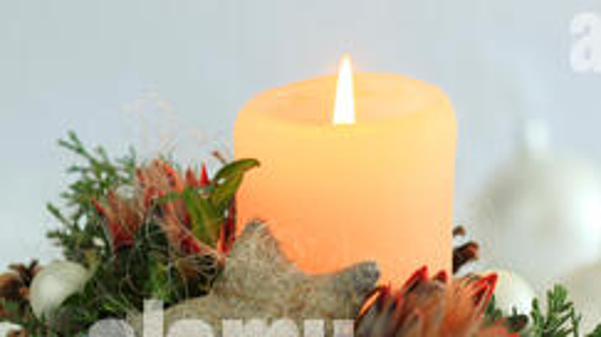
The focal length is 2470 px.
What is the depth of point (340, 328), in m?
0.750
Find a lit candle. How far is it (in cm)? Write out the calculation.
Pixel: (352, 172)
Endpoints: (236, 122), (451, 211)
Apparent size = √((451 - 236)² + (211 - 122)²) = 233 px
True size ≈ 7.4 cm
Depth = focal length × true size / apparent size = 2470 × 7.4 / 233 = 78.4 cm
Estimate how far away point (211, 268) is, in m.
0.795
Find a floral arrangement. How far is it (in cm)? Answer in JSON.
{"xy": [248, 276], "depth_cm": 76.6}
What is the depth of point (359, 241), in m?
0.784
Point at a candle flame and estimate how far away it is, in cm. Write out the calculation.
Pixel: (345, 95)
Endpoints: (345, 55), (345, 122)
Apparent size = 122 - 55 = 67 px
True size ≈ 2.1 cm
Depth = focal length × true size / apparent size = 2470 × 2.1 / 67 = 77.4 cm
